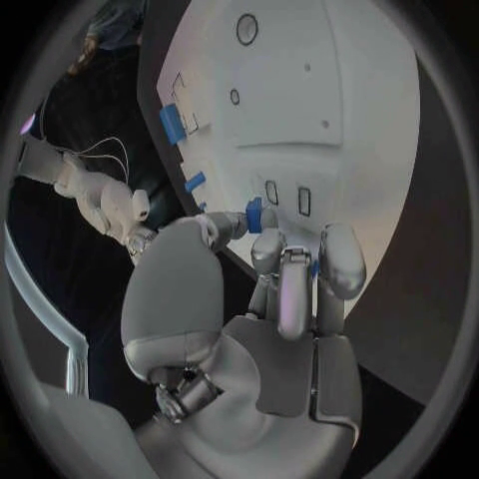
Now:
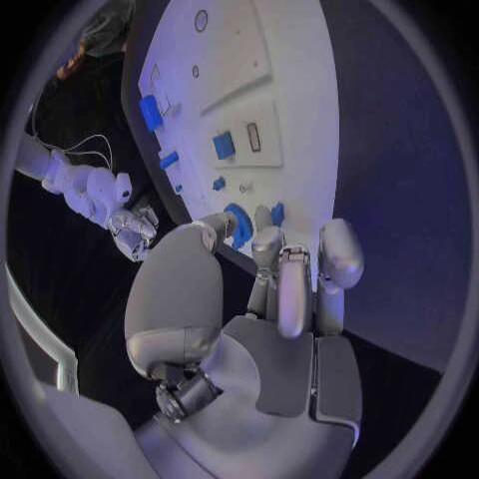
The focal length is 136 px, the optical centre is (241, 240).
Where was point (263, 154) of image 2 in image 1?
[311, 220]
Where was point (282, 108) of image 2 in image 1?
[344, 183]
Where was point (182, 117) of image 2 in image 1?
[211, 140]
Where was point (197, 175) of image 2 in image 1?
[226, 201]
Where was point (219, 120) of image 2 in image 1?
[261, 163]
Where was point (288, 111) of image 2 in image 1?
[350, 189]
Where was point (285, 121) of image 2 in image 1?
[344, 197]
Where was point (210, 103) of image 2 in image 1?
[252, 141]
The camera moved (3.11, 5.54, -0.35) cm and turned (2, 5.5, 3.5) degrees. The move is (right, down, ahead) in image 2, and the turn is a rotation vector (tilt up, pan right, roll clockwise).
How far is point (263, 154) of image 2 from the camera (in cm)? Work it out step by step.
In image 1: (311, 220)
Lens distortion: too large to triangulate
Depth: about 12.6 cm
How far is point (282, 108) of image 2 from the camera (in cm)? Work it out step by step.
In image 1: (344, 183)
Lens distortion: too large to triangulate
Depth: about 9.3 cm
